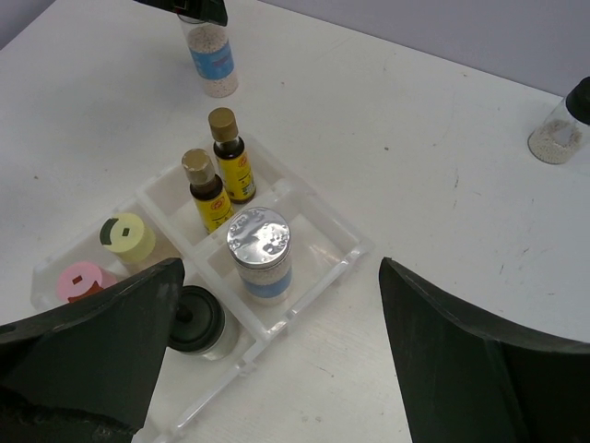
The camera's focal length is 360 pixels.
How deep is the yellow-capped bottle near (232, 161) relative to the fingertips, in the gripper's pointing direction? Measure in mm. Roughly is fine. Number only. 242
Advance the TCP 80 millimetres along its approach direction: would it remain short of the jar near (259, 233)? Yes
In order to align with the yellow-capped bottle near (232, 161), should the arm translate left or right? left
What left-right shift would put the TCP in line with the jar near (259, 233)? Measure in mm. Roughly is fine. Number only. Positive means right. -27
